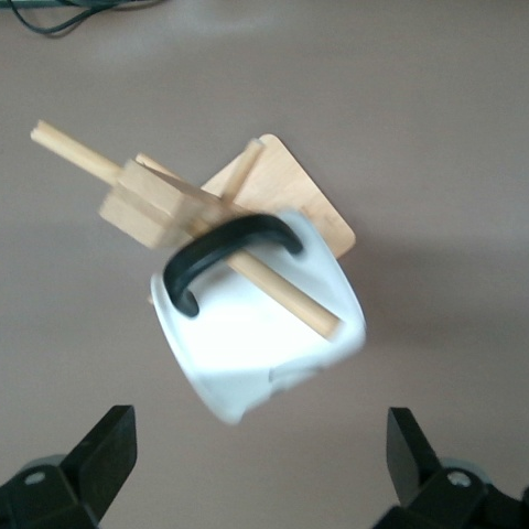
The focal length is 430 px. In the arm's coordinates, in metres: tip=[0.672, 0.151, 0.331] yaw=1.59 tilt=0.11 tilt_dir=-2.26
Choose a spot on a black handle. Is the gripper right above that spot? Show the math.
Black handle: at (239, 231)
Spot straight below the gripper: (278, 387)
Offset right in the picture ≈ -0.010 m
Offset up in the picture ≈ 0.077 m
Picture right, in the arm's axes = (cos(yaw), sin(yaw)) = (cos(1.59), sin(1.59)) = (-0.019, 1.000)
Picture up, in the arm's axes = (-sin(yaw), cos(yaw)) = (-1.000, -0.019)
Move = offset right * picture right + offset up * picture up = -0.010 * (-0.019, 1.000) + 0.077 * (-1.000, -0.019) = (-0.077, -0.011) m
Target = tip + move = (0.672, 0.151) + (-0.077, -0.011) = (0.595, 0.140) m
Distance to move = sqrt((-0.077)^2 + (-0.011)^2) = 0.078 m
Lined up (within 0.02 m)? 0.078 >= 0.02, so no
